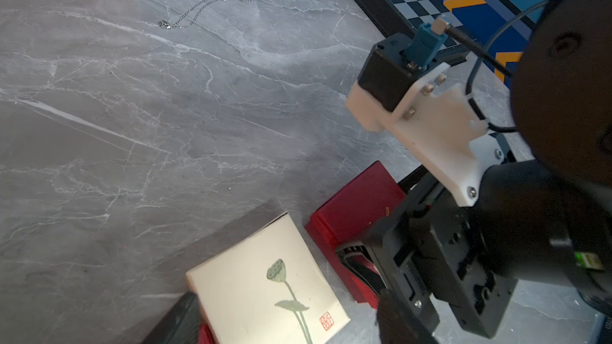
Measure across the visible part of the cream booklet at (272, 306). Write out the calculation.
Real size ≈ 8.4 cm
Endpoints: (215, 340), (324, 277)
Size in the image = sqrt((324 - 215)^2 + (340 - 277)^2) = 126 px
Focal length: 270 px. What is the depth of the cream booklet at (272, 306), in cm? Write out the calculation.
Distance from the camera = focal length * real size / size in the image = 270 * 8.4 / 126 = 18.0 cm
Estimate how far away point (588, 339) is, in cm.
30.2
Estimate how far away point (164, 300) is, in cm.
20.1
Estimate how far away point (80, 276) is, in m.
0.193
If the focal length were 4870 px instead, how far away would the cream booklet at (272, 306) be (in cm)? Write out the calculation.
Distance from the camera = focal length * real size / size in the image = 4870 * 8.4 / 126 = 324.7 cm
